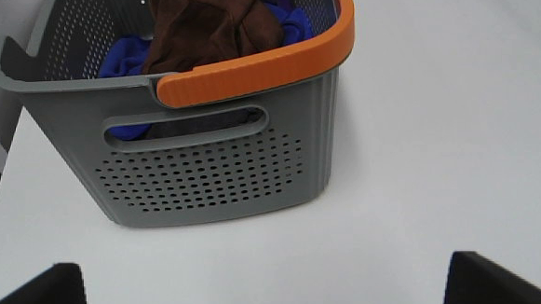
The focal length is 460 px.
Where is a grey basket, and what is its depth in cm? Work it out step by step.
Position in the image: (268, 163)
Opposite edges: (30, 39), (318, 194)
Span in the image = √((318 - 30)² + (194 - 39)²) = 327 px
Real span ≈ 29.2 cm
Distance from the camera = focal length · real span / span in the image = 460 · 29.2 / 327 = 41.1 cm
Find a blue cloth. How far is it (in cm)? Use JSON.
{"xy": [126, 58], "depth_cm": 57.3}
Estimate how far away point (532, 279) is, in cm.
38.1
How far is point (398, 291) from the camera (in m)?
0.386
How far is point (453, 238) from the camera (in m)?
0.413
